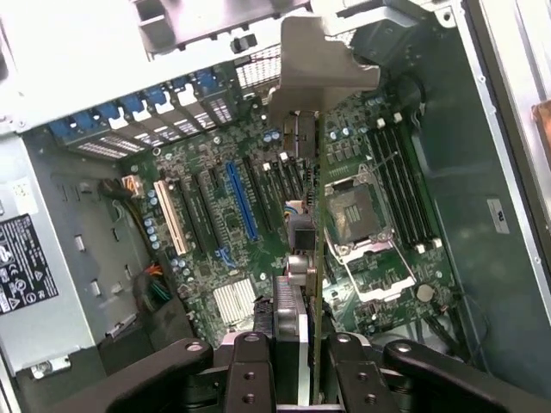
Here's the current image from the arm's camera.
Q: The motherboard at (219, 191): which way does the square processor socket have to move to get there, right or left?
A: Left
Q: Is the square processor socket less wide than 0.06 meters? (Y/N)
A: Y
